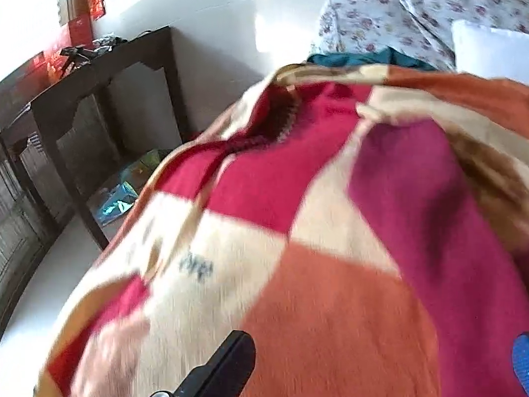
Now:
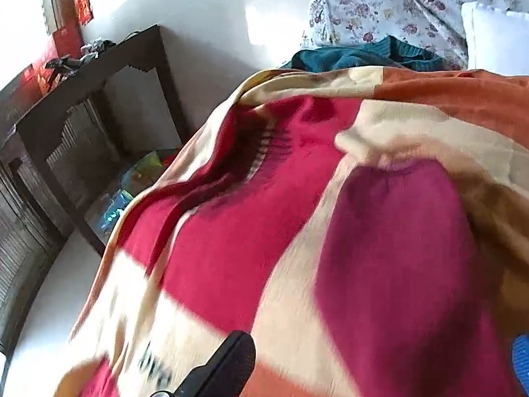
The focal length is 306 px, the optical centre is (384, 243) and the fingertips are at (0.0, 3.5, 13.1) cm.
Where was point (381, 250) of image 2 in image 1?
[394, 172]
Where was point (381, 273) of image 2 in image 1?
[395, 185]
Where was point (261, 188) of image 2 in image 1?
[292, 141]
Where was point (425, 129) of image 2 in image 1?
[422, 106]
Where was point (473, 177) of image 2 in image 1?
[459, 134]
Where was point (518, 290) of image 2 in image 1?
[493, 201]
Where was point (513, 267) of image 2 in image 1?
[488, 188]
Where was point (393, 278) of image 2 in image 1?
[404, 189]
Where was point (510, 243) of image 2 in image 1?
[486, 174]
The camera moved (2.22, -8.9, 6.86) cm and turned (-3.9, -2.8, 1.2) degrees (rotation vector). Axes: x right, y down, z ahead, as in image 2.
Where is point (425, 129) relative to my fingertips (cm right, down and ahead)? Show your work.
Match in image 1: (422, 106)
Lens distortion: too large to triangulate
Depth by eye ≈ 26.4 cm
Right of the camera ≈ 3.7 cm
Down from the camera ≈ -10.4 cm
From the fingertips = (right, down, depth) − fingertips = (3.7, -10.4, 26.4) − (0.0, 3.5, 13.1) = (3.7, -13.9, 13.3) cm
If I closed now, would that point be between the fingertips? no
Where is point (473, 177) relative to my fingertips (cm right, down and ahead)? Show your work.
Match in image 1: (459, 134)
Lens distortion: too large to triangulate
Depth by eye ≈ 23.3 cm
Right of the camera ≈ 7.1 cm
Down from the camera ≈ -5.3 cm
From the fingertips = (right, down, depth) − fingertips = (7.1, -5.3, 23.3) − (0.0, 3.5, 13.1) = (7.1, -8.8, 10.2) cm
If I closed now, would that point be between the fingertips? no
